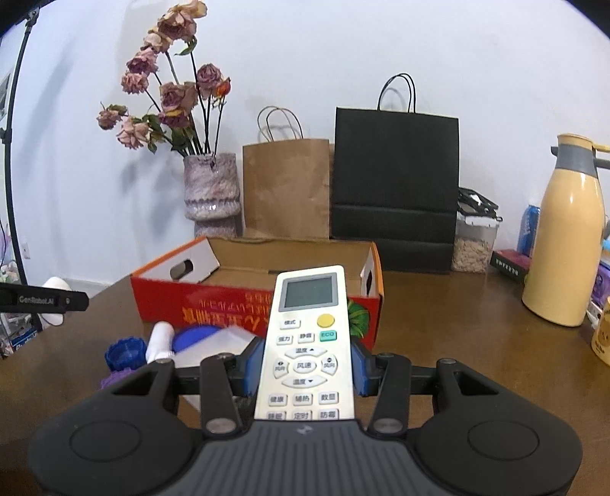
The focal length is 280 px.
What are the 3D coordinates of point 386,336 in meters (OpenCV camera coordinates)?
(0.100, 0.075, 0.340)

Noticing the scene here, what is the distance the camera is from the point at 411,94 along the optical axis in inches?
20.69

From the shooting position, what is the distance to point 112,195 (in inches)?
29.59

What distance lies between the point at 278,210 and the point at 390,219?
24.3 cm

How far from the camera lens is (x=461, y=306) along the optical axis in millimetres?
407

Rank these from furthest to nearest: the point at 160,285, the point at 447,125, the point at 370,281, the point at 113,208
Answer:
the point at 113,208 > the point at 447,125 > the point at 370,281 > the point at 160,285

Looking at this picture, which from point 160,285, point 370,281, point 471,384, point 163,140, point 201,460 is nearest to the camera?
point 201,460

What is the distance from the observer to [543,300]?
0.35 metres

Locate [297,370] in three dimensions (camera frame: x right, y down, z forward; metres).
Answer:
(-0.003, 0.038, 0.112)

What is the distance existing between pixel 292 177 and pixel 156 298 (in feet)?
1.26

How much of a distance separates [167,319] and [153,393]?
322 mm

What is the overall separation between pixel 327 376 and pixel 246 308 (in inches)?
8.77

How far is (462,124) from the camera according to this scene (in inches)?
20.82

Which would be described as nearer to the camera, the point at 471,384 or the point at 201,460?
the point at 201,460

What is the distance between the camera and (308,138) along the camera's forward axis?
0.61m

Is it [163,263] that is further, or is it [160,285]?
[163,263]

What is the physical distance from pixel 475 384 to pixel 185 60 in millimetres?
893

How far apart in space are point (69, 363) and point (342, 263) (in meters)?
0.47

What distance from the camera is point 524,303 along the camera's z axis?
0.40m

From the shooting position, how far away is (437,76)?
49.6 centimetres

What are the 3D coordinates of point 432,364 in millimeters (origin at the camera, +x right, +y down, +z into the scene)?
(140, 98, 283)

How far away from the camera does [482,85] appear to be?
476 millimetres

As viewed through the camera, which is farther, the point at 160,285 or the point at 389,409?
the point at 160,285
